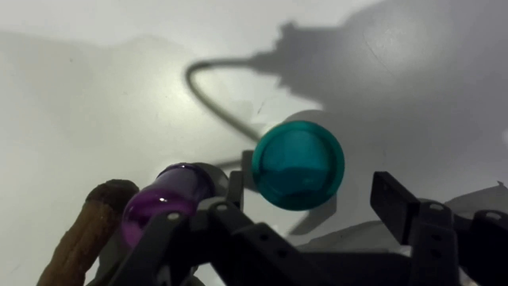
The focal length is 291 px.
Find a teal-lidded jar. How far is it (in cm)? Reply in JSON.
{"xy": [298, 164], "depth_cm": 16.2}
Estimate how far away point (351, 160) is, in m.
0.213
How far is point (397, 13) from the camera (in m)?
0.190
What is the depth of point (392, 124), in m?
0.206
